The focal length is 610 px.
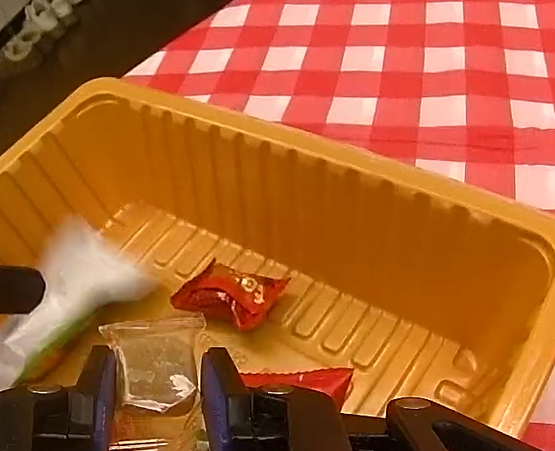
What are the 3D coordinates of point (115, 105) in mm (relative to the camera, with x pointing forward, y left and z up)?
(314, 85, 64)

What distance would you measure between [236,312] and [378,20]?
0.851 ft

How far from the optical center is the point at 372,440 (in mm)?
91

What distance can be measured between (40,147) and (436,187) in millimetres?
199

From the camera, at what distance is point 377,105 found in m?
0.363

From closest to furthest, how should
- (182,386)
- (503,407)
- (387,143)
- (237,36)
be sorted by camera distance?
(182,386)
(503,407)
(387,143)
(237,36)

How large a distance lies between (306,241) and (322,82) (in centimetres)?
14.6

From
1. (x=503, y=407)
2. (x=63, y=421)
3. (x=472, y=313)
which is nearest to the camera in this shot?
(x=63, y=421)

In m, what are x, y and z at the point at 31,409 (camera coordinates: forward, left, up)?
(0.083, 0.036, -0.028)

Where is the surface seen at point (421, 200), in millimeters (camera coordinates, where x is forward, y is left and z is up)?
(230, -55, 9)

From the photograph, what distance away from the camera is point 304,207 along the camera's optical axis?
0.885 feet

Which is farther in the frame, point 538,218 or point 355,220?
point 355,220

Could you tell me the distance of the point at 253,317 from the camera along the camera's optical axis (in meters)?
0.265

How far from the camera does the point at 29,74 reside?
1.950m

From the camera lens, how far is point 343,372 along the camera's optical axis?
215 millimetres

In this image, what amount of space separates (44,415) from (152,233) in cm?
24.2

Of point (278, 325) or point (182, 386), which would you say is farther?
point (278, 325)

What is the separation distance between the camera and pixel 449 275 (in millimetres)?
238

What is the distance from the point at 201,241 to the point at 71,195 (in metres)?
0.076

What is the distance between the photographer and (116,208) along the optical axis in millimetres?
341

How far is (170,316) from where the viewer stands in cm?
28.8

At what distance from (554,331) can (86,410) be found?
14.9 cm

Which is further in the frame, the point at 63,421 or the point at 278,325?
the point at 278,325
